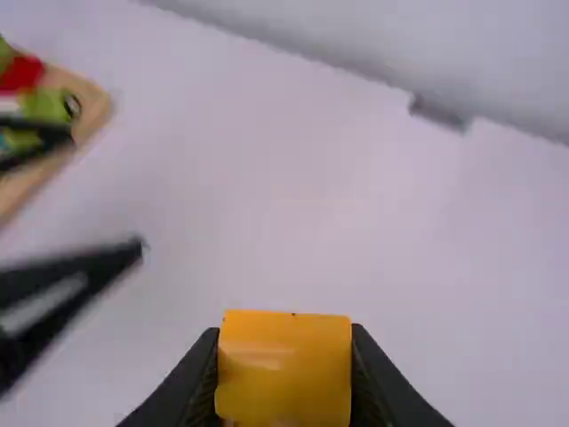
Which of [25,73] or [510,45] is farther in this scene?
[25,73]

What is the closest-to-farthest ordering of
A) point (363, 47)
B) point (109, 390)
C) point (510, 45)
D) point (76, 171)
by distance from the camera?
point (109, 390) < point (510, 45) < point (76, 171) < point (363, 47)

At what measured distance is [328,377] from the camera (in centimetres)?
8.1

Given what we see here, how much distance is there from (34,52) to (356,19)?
1.399ft

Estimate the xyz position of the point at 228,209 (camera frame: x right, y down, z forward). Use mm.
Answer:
(-56, -8, 342)

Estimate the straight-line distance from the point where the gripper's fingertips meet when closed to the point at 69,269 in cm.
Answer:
10.8

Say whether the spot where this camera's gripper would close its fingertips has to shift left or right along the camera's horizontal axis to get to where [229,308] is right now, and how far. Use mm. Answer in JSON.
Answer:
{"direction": "left", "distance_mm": 49}

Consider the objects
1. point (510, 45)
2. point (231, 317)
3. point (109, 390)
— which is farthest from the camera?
point (510, 45)

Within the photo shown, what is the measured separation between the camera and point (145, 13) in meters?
0.478

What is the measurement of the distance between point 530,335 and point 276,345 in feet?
0.909

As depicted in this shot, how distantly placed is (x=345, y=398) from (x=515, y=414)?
0.251 metres

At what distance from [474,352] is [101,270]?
270mm

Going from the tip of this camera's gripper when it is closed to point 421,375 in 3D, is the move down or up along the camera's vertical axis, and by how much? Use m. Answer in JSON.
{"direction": "down", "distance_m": 0.087}

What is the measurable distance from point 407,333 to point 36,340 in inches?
9.76

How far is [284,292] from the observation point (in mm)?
304

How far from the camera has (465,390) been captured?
0.260 metres

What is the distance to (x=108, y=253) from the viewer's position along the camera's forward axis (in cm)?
15.8

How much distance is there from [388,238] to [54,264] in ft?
0.834

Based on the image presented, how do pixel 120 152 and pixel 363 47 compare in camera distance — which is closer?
pixel 120 152

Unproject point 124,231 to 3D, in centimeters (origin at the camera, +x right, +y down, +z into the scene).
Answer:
(-16.0, 1.4, 34.4)

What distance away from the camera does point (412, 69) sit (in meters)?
0.401

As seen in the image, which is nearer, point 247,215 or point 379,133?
point 247,215

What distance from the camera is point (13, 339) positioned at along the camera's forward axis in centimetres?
14.0

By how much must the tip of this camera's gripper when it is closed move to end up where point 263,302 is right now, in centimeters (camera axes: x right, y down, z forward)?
(-2.0, 3.9, 20.8)

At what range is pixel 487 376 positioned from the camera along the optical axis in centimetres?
26.2

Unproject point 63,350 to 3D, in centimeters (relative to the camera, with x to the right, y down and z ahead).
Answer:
(-19.5, 11.7, 30.3)

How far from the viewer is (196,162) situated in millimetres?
368
